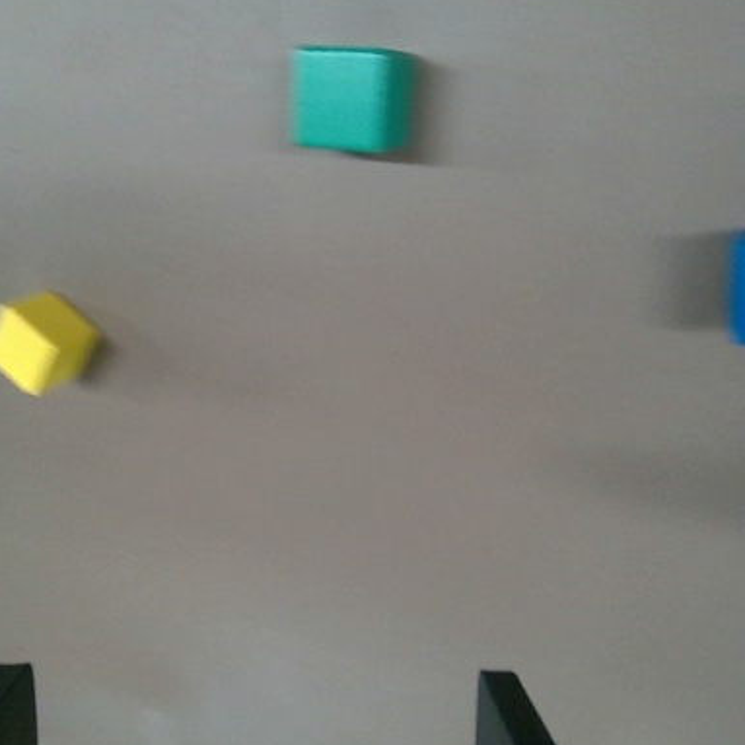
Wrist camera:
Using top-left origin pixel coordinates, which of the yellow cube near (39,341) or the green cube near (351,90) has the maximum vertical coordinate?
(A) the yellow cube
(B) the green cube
(A)
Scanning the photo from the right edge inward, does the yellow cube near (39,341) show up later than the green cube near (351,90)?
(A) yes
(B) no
(A)
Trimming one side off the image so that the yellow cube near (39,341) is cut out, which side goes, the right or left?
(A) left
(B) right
(A)
